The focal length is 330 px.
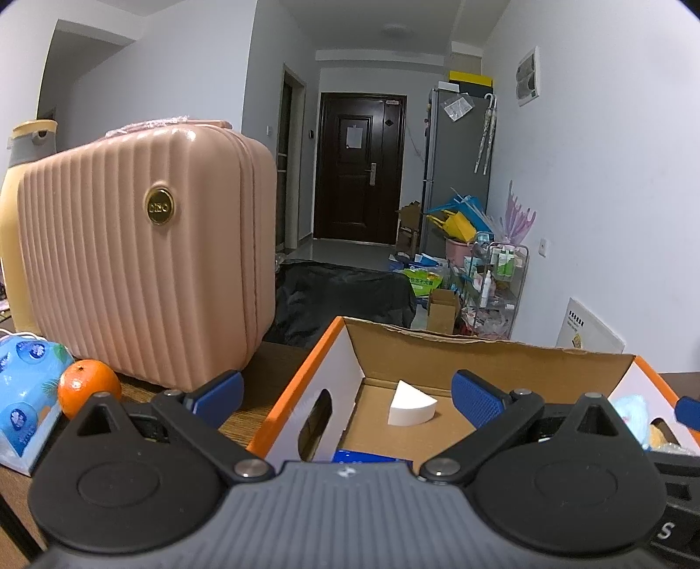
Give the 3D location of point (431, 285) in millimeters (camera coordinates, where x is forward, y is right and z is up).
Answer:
(2323, 598, 49)

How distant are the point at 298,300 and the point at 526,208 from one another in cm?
145.1

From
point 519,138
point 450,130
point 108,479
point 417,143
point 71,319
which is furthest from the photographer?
point 417,143

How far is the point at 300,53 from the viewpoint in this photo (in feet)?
9.839

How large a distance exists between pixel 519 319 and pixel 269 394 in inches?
68.64

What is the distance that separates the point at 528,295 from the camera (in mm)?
1594

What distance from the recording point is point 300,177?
369.0 cm

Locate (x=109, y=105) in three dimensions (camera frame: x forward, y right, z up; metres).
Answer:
(2.152, -2.332, 1.823)

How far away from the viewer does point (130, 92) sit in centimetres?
210.0

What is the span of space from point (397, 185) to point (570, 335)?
3560mm

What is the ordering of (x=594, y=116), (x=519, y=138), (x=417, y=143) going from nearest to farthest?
(x=594, y=116)
(x=519, y=138)
(x=417, y=143)

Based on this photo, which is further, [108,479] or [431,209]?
[431,209]

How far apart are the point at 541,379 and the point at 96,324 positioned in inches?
17.16

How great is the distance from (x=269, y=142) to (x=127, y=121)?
142.1cm

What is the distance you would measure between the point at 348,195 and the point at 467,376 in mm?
4465

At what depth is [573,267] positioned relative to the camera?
3.714 feet

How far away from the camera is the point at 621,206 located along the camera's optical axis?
0.795 meters

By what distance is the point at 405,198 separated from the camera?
4289mm

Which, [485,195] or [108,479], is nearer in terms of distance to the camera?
[108,479]

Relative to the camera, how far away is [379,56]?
3.405 m

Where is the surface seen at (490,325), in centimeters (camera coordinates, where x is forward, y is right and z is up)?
(181.1, 84.0, -19.5)

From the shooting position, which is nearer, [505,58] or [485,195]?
[505,58]

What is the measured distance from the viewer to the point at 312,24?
8.807 feet
